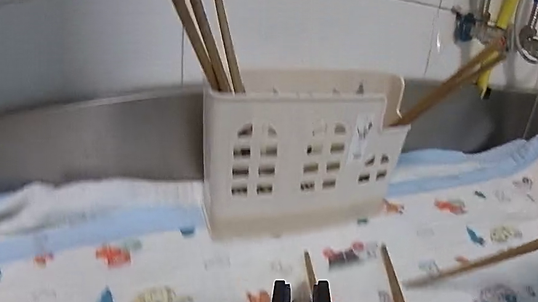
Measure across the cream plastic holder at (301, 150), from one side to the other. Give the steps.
Actual size ≈ 15.2 cm
Opposite edges: (305, 70), (308, 228)
Size in pixels = √((308 - 305)² + (228 - 70)²) = 158 px
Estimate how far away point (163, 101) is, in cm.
33.7
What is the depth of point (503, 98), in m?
0.574
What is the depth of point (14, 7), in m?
0.240
